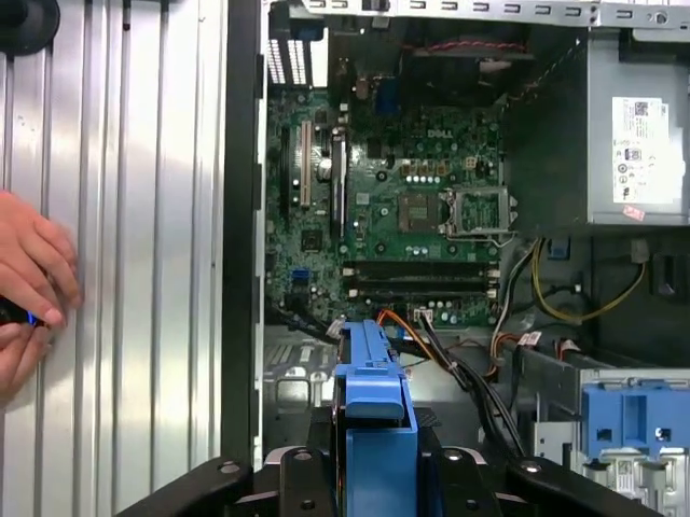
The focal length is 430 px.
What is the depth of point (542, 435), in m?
0.299
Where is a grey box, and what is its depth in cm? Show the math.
Pixel: (636, 117)
Edges: (595, 33), (597, 228)
Size in the image = √((597 − 595)² + (228 − 33)²) = 195 px
Actual size ≈ 14.3 cm
Distance from the camera = focal length × actual size ÷ size in the image = 430 × 14.3 ÷ 195 = 31.5 cm
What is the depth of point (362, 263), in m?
0.434
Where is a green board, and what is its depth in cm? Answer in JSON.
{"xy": [410, 215], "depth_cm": 44.2}
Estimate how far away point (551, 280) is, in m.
0.459
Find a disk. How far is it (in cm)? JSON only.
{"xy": [370, 372], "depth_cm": 14.0}
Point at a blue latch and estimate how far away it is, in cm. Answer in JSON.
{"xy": [636, 419], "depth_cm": 29.9}
